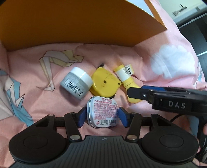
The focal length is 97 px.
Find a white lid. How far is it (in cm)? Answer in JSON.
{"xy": [81, 74], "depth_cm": 12.6}
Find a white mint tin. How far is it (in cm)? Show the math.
Position in the image: (103, 111)
Endpoints: (101, 97), (103, 127)
Size in the image = √((103 - 101)² + (127 - 97)²) = 30 px
True size ≈ 4.6 cm
Distance = focal length × true size / size in the image = 97 × 4.6 / 30 = 14.9 cm
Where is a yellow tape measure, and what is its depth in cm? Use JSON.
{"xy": [105, 84], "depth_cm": 16.5}
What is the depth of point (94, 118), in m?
0.126
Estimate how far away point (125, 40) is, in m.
0.199
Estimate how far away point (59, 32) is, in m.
0.114
